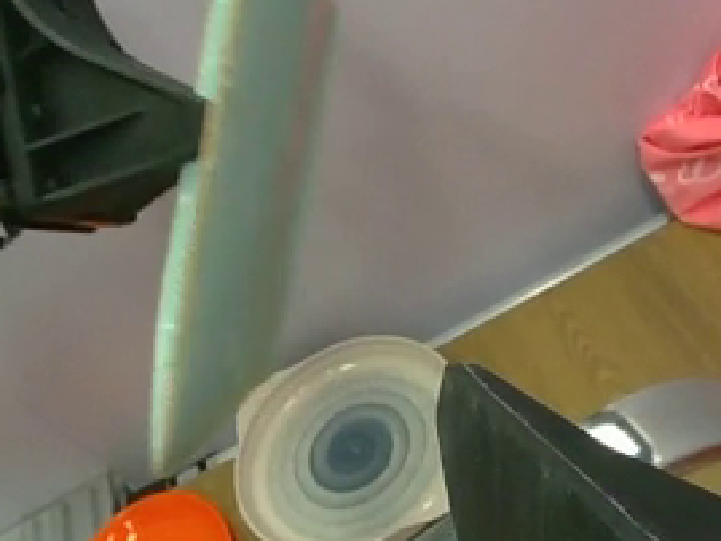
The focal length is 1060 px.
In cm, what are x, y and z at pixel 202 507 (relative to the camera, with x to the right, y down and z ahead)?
(-12.1, 18.0, 79.5)

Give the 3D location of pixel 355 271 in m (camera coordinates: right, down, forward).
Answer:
(-0.006, 0.001, 0.823)

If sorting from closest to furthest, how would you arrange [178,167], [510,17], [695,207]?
[178,167] < [510,17] < [695,207]

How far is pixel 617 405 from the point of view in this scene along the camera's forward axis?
9.25 inches

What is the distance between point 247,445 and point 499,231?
25.6 cm

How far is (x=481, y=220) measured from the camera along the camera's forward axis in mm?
825

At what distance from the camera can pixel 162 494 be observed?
0.82 metres

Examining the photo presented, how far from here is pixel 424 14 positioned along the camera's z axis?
2.306 ft

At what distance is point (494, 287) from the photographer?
2.857 ft

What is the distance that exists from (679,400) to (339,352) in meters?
0.61

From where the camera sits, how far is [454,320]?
2.884ft

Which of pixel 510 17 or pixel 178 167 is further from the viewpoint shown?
pixel 510 17

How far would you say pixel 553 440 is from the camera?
0.370ft

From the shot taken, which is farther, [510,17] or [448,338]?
[448,338]

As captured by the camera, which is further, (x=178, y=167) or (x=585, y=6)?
(x=585, y=6)

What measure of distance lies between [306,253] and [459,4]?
0.705 feet

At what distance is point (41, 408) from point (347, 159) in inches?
12.52

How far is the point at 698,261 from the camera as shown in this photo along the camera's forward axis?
2.553 feet

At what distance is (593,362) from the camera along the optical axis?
0.76 meters

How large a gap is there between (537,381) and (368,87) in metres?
0.24

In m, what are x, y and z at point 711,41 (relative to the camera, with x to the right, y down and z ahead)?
(0.244, -0.162, 0.781)

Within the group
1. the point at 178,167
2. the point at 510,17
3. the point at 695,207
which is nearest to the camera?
the point at 178,167

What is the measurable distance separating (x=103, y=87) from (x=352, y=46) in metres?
0.35
